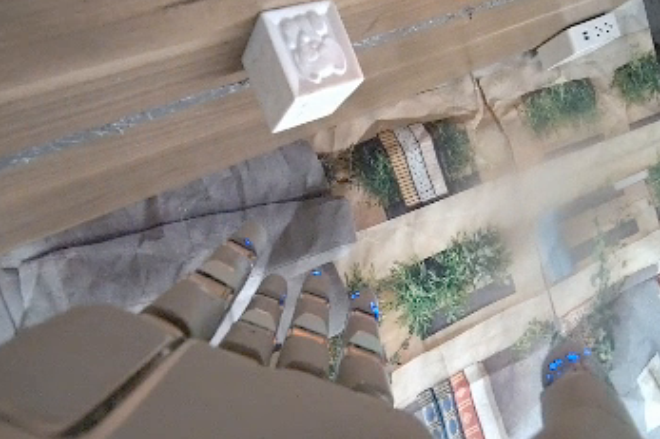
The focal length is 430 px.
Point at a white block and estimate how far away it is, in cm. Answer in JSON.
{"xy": [303, 61], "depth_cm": 25.6}
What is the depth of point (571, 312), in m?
0.787
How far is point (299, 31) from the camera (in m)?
0.257
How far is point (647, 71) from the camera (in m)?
0.906
